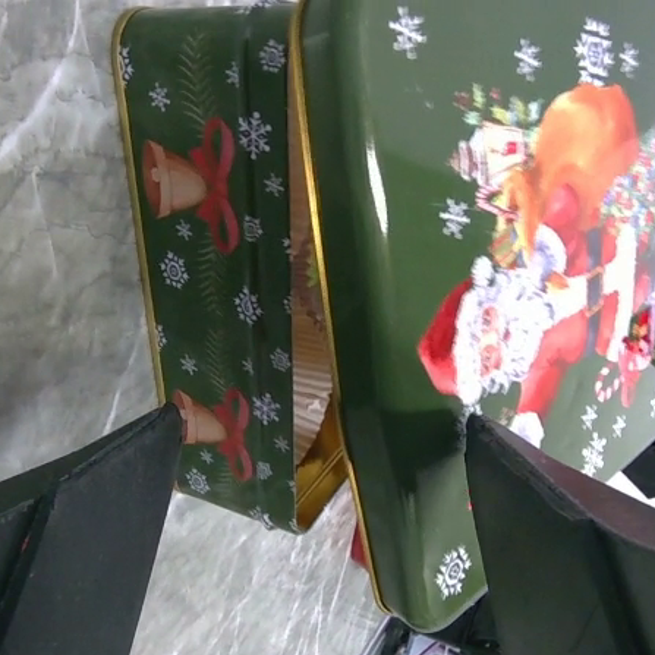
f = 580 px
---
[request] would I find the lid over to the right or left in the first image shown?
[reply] right
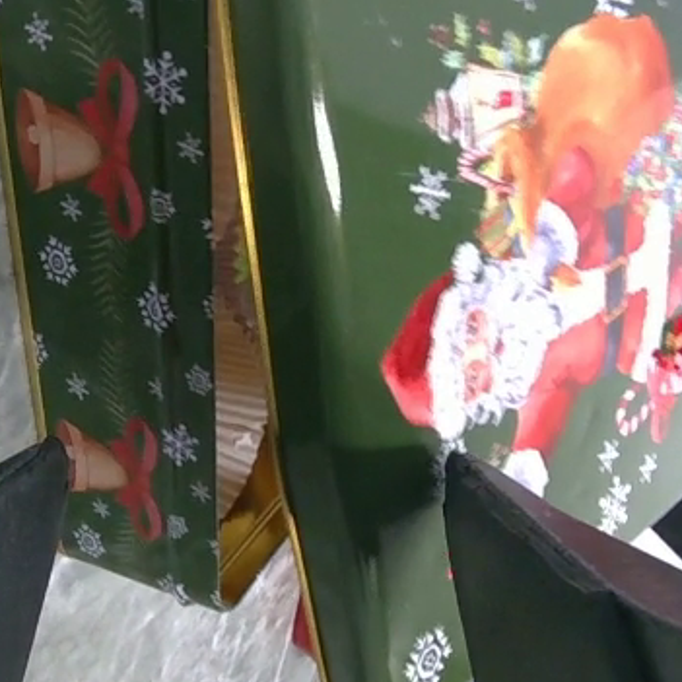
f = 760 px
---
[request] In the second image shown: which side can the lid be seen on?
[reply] right
